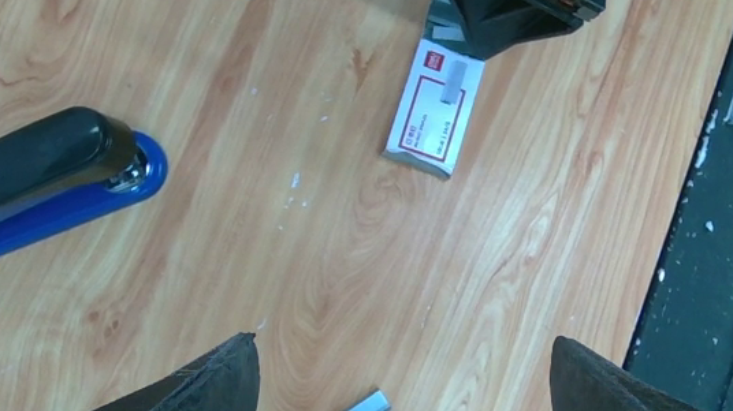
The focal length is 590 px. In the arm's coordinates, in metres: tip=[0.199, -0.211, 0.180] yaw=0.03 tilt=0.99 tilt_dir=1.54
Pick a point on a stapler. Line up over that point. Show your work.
Stapler: pixel (70, 168)
Spot straight below the gripper: (371, 342)
Offset right in the picture ≈ -0.132 m
Offset up in the picture ≈ 0.073 m
Picture right, in the arm's axes = (cos(yaw), sin(yaw)) = (cos(0.03), sin(0.03)) = (1.000, 0.030)
Picture up, in the arm's axes = (-sin(yaw), cos(yaw)) = (-0.030, 1.000)
Move = offset right · picture right + offset up · picture up = -0.132 · (1.000, 0.030) + 0.073 · (-0.030, 1.000) = (-0.134, 0.069) m
Goal = tip + move = (0.199, -0.211) + (-0.134, 0.069) = (0.065, -0.142) m
Length of the move = √((-0.134)² + 0.069²) = 0.151 m
Lined up already (within 0.02 m)? 0.151 ≥ 0.02, so no
